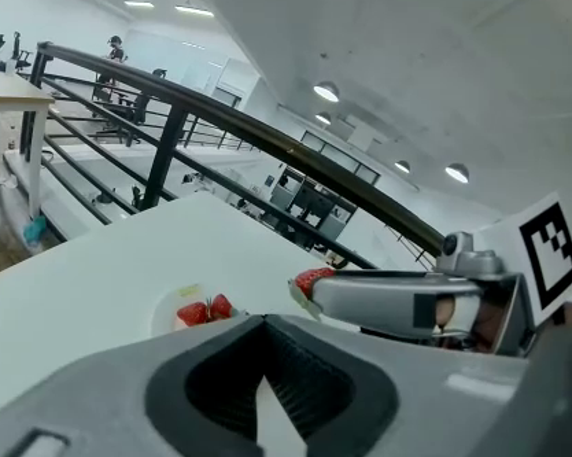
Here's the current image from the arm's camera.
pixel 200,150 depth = 3665 mm
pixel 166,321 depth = 205 mm
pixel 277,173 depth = 8261 mm
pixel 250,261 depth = 424 mm
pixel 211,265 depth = 348 mm
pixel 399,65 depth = 3198 mm
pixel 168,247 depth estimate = 314 mm
